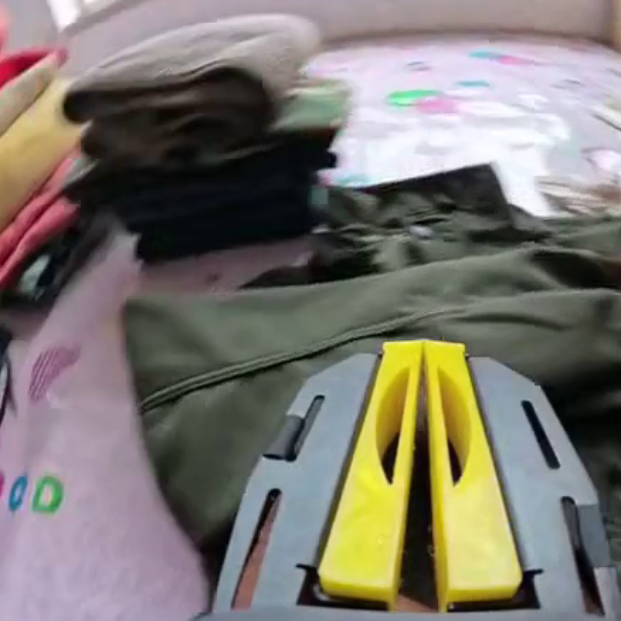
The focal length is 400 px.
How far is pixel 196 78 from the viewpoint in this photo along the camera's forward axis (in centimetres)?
40.1

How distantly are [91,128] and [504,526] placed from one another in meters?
0.597

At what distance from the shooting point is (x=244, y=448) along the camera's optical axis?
26.1cm

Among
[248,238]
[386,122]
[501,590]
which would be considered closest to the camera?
[501,590]

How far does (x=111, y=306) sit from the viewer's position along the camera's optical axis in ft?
1.847

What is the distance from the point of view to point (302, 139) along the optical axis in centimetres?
45.4

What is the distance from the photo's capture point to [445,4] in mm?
1481

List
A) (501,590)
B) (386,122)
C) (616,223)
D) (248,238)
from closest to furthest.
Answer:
(501,590) < (616,223) < (248,238) < (386,122)

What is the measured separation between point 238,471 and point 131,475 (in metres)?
0.179

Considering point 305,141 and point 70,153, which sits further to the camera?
point 70,153

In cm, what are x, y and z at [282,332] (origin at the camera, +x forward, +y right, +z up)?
(31.3, -2.2, -1.7)

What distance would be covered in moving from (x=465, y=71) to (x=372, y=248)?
1030 mm

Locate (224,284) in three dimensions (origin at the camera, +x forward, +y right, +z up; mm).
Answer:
(532, -114, 35)

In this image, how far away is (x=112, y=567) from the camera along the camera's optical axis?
300mm

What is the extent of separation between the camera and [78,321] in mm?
563

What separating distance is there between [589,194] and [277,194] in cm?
46.7

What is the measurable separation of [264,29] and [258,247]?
0.303m

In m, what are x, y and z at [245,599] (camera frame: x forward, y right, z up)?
(0.059, -0.014, -0.049)

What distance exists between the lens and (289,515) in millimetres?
71

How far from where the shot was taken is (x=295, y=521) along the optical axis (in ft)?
0.228

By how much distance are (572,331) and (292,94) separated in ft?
1.436

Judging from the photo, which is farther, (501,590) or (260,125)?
(260,125)

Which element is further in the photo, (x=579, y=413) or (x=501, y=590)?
(x=579, y=413)
